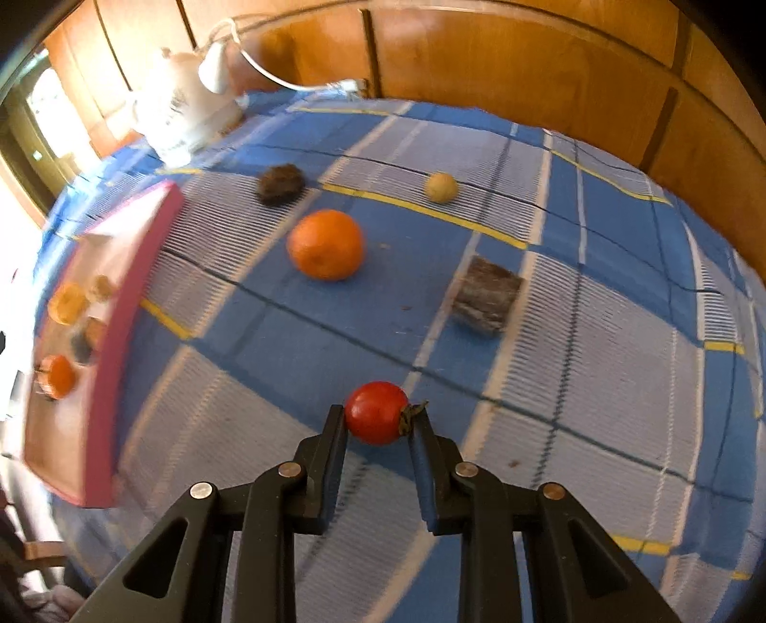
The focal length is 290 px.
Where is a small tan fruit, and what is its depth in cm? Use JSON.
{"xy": [441, 187], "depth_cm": 18.3}
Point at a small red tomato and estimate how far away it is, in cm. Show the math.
Position in the image: (376, 412)
Edge pixels: (367, 444), (382, 381)
Size in the image = √((382 - 367)² + (444 - 381)²) = 65 px
Actual size ≈ 2.5 cm
Depth = focal length · actual size / size in the image = 290 · 2.5 / 65 = 11.2 cm
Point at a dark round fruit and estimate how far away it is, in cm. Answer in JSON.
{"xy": [280, 183], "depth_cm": 19.4}
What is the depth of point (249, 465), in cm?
12.6
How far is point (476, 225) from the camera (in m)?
0.181
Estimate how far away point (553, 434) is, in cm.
12.0
